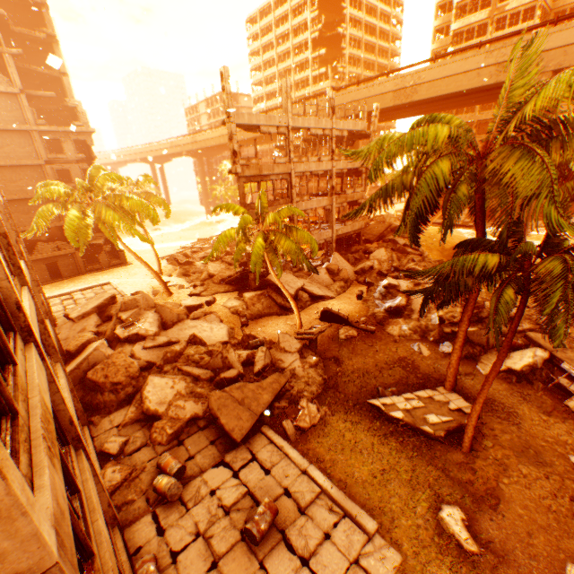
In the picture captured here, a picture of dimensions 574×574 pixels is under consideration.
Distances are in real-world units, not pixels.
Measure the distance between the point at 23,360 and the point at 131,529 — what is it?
6667mm

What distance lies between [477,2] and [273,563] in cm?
6348

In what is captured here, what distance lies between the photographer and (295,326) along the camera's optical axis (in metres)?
19.2

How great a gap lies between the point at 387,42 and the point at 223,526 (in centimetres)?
8474

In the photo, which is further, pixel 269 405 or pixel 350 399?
pixel 350 399

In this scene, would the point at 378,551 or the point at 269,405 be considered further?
the point at 269,405

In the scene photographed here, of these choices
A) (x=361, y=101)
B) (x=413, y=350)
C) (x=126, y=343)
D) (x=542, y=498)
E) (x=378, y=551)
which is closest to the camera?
(x=378, y=551)

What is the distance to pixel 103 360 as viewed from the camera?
516 inches

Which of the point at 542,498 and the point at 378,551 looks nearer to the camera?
the point at 378,551

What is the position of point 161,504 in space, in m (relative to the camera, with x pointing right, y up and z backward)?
(-3.92, -6.81, -8.99)

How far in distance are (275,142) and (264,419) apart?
64876mm

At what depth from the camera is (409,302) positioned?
19812 millimetres

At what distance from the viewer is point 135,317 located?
17406 mm

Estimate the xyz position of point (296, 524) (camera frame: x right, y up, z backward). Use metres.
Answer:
(0.27, -6.68, -8.09)

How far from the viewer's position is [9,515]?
2111 mm

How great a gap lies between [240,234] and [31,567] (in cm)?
1525

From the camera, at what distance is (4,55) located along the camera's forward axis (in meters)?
26.2

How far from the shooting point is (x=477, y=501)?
9.20m

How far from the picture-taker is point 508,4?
3600cm

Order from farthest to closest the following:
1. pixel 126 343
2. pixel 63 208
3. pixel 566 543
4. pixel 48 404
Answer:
pixel 63 208 → pixel 126 343 → pixel 566 543 → pixel 48 404

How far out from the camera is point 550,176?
626 cm

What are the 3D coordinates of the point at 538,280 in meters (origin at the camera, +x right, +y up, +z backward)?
(6.09, 0.16, -6.95)

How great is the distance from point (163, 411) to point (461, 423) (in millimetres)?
11736
